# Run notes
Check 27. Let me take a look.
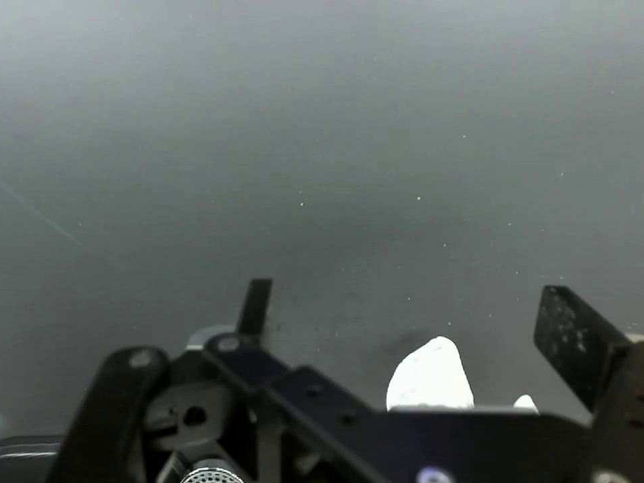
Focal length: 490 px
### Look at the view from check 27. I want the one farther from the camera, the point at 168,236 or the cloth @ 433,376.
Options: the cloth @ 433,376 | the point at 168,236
the point at 168,236

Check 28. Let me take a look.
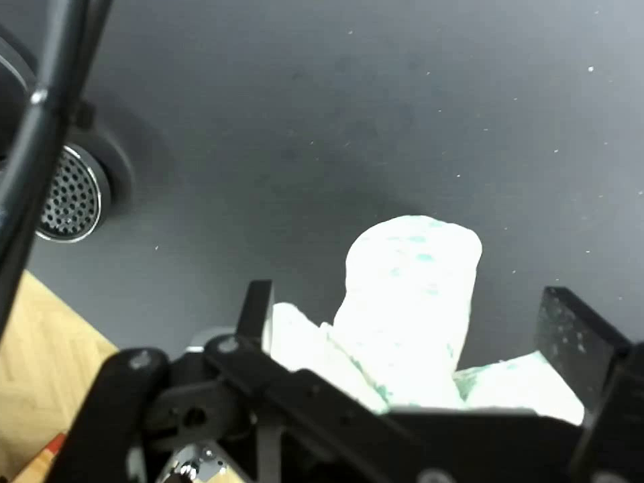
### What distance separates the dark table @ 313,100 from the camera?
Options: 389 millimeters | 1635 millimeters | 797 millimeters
389 millimeters

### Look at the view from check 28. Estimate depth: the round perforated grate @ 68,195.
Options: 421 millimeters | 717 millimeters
421 millimeters

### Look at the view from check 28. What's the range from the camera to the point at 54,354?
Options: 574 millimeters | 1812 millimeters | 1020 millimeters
1812 millimeters

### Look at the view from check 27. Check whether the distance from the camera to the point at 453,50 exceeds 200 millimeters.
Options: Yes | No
Yes

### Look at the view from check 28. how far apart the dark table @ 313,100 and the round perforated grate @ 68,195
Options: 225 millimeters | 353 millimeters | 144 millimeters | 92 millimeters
225 millimeters

